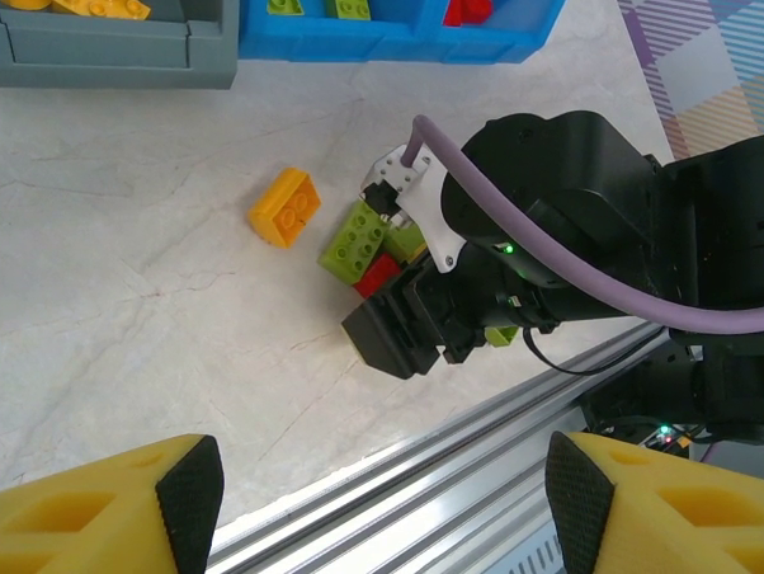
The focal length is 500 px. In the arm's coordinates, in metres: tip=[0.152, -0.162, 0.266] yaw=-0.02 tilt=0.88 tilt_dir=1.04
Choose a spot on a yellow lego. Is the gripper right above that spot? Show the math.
Yellow lego: at (283, 211)
Where the gripper would land: (171, 429)
Offset right in the image ≈ 0.052 m
Offset up in the image ≈ 0.142 m
Image right, in the arm's axes = (cos(yaw), sin(yaw)) = (cos(-0.02), sin(-0.02)) = (1.000, -0.020)
Image up, in the arm's axes = (-sin(yaw), cos(yaw)) = (0.020, 1.000)
Move = offset right · image right + offset up · image up = 0.052 · (1.000, -0.020) + 0.142 · (0.020, 1.000) = (0.055, 0.141) m
New position = tip + move = (0.152, -0.162) + (0.055, 0.141) = (0.207, -0.021) m
Distance to move = √(0.055² + 0.141²) = 0.151 m
Lined up (within 0.02 m)? 0.151 ≥ 0.02, so no
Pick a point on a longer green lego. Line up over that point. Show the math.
Longer green lego: at (349, 255)
Where the gripper would land: (171, 429)
Offset right in the image ≈ 0.108 m
Offset up in the image ≈ 0.122 m
Image right, in the arm's axes = (cos(yaw), sin(yaw)) = (cos(-0.02), sin(-0.02)) = (1.000, -0.020)
Image up, in the arm's axes = (-sin(yaw), cos(yaw)) = (0.020, 1.000)
Move = offset right · image right + offset up · image up = 0.108 · (1.000, -0.020) + 0.122 · (0.020, 1.000) = (0.110, 0.120) m
New position = tip + move = (0.152, -0.162) + (0.110, 0.120) = (0.262, -0.042) m
Distance to move = √(0.110² + 0.120²) = 0.163 m
Already lined up (within 0.02 m)? 0.163 ≥ 0.02, so no
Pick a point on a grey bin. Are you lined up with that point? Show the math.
Grey bin: at (185, 47)
Where the gripper would land: (171, 429)
Offset right in the image ≈ -0.024 m (measured in the arm's xy plane; from this camera angle, the point appears right of the landing spot)
Offset up in the image ≈ 0.224 m
Image right, in the arm's axes = (cos(yaw), sin(yaw)) = (cos(-0.02), sin(-0.02)) = (1.000, -0.020)
Image up, in the arm's axes = (-sin(yaw), cos(yaw)) = (0.020, 1.000)
Move = offset right · image right + offset up · image up = -0.024 · (1.000, -0.020) + 0.224 · (0.020, 1.000) = (-0.020, 0.224) m
New position = tip + move = (0.152, -0.162) + (-0.020, 0.224) = (0.132, 0.062) m
Distance to move = √((-0.020)² + 0.224²) = 0.225 m
Lined up (within 0.02 m)? 0.225 ≥ 0.02, so no
